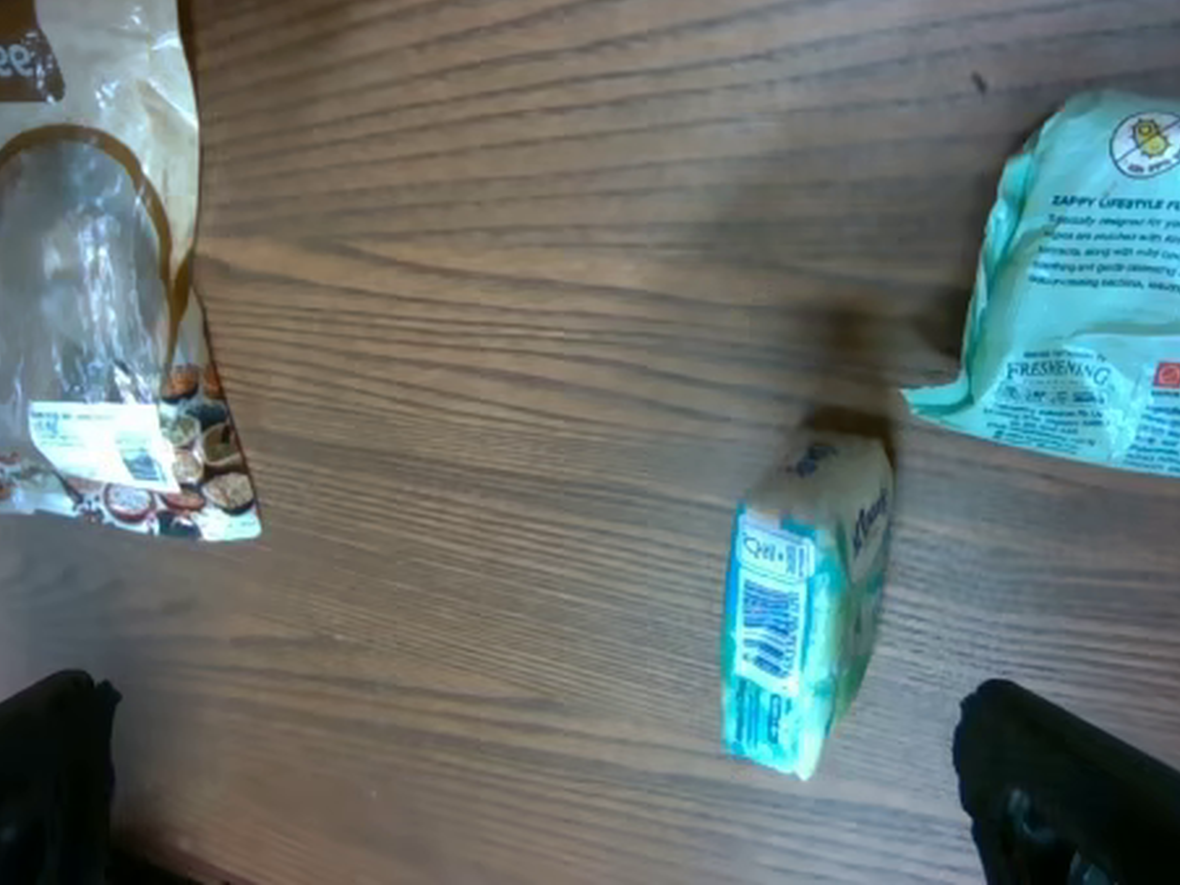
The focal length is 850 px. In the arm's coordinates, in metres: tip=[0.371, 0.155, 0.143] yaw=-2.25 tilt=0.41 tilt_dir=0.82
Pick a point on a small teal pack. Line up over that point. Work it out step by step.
Small teal pack: pixel (810, 528)
Where the gripper would land: (788, 341)
Error right in the image: about 0.016 m
Error up in the image: about -0.024 m
Image right, in the arm's axes = (cos(yaw), sin(yaw)) = (cos(-2.25), sin(-2.25)) = (-0.628, -0.778)
Image up, in the arm's axes = (-sin(yaw), cos(yaw)) = (0.778, -0.628)
Move = error right * image right + error up * image up = 0.016 * (-0.628, -0.778) + (-0.024) * (0.778, -0.628) = (-0.029, 0.003) m
Goal = tip + move = (0.371, 0.155) + (-0.029, 0.003) = (0.342, 0.158) m
Length of the move = sqrt((-0.029)^2 + 0.003^2) = 0.029 m
Lined up before moving (within 0.02 m)? 0.029 >= 0.02, so no
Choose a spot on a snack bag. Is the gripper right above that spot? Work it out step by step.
Snack bag: pixel (16, 113)
Where the gripper would land: (788, 341)
Error right in the image: about -0.254 m
Error up in the image: about 0.051 m
Image right, in the arm's axes = (cos(yaw), sin(yaw)) = (cos(-2.25), sin(-2.25)) = (-0.628, -0.778)
Image up, in the arm's axes = (-sin(yaw), cos(yaw)) = (0.778, -0.628)
Move = error right * image right + error up * image up = -0.254 * (-0.628, -0.778) + 0.051 * (0.778, -0.628) = (0.199, 0.166) m
Goal = tip + move = (0.371, 0.155) + (0.199, 0.166) = (0.570, 0.321) m
Length of the move = sqrt(0.199^2 + 0.166^2) = 0.259 m
Lined up (within 0.02 m)? 0.259 >= 0.02, so no
